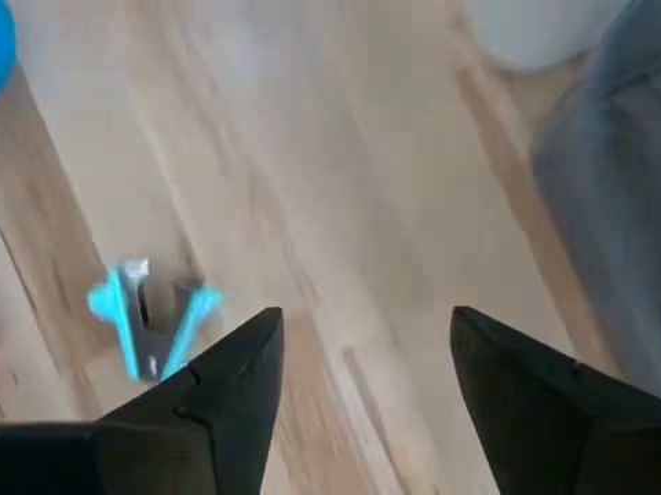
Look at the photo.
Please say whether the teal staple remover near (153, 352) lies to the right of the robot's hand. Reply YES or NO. NO.
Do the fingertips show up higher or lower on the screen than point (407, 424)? Higher.
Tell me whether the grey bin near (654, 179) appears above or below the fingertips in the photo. Above.
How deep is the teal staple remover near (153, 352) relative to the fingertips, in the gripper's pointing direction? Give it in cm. 7.1 cm.
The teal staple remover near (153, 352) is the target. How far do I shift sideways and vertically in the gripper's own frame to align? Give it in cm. Left: 8.9 cm; down: 5.7 cm.
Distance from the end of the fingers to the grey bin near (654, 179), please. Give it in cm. 14.3 cm.
